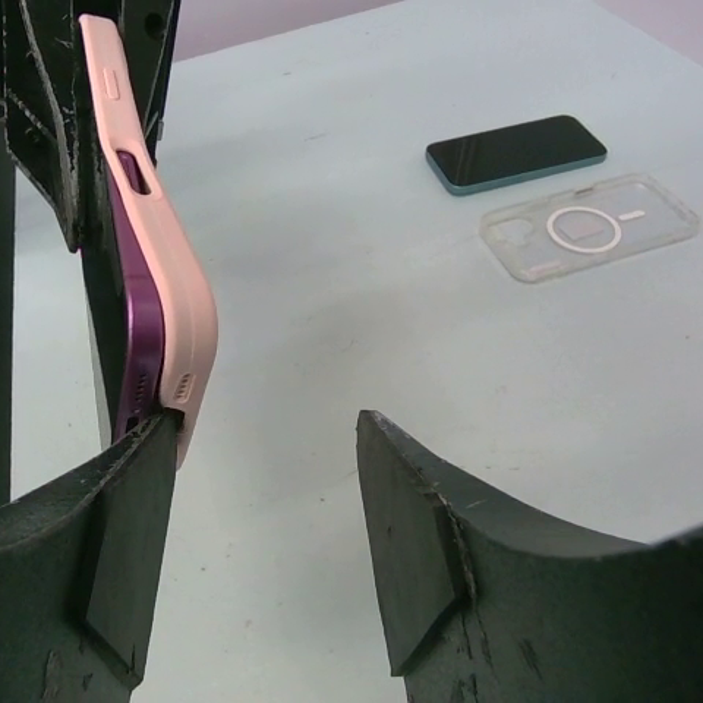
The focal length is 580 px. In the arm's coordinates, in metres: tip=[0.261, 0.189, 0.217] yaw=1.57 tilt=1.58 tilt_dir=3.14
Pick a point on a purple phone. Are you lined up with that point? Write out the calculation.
Purple phone: at (134, 344)
Going straight down, the gripper lands at: (310, 625)
Gap right in the picture ≈ -0.023 m
Gap up in the picture ≈ -0.003 m
Picture right, in the arm's axes = (cos(yaw), sin(yaw)) = (cos(1.57), sin(1.57)) = (0.001, 1.000)
Picture up, in the arm's axes = (-sin(yaw), cos(yaw)) = (-1.000, 0.001)
Move = gap right × picture right + gap up × picture up = -0.023 × (0.001, 1.000) + (-0.003) × (-1.000, 0.001) = (0.003, -0.023) m
Goal = tip + move = (0.261, 0.189) + (0.003, -0.023) = (0.264, 0.166) m
Distance to move = √(0.003² + (-0.023)²) = 0.023 m
Lined up (within 0.02 m)? 0.023 ≥ 0.02, so no
